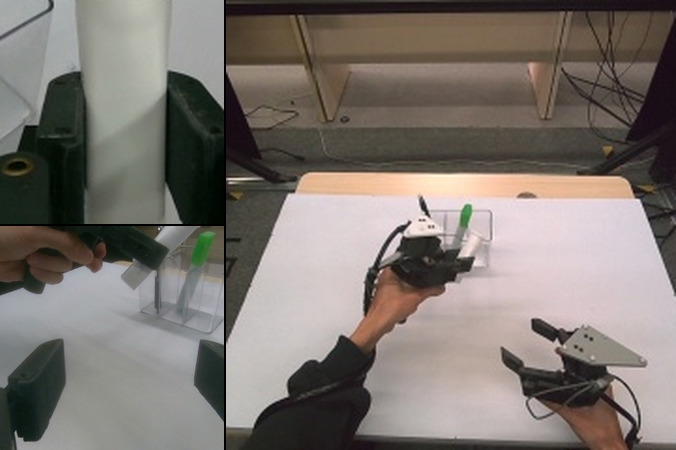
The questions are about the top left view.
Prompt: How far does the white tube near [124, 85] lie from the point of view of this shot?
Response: 7.7 centimetres.

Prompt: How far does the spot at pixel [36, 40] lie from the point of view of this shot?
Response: 17.5 centimetres.

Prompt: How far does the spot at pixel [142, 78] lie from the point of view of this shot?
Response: 7.7 centimetres.

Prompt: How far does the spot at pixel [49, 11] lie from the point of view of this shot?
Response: 16.5 centimetres.

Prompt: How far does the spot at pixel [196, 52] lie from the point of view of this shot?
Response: 30.3 centimetres.

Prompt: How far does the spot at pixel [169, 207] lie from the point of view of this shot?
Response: 22.5 centimetres.

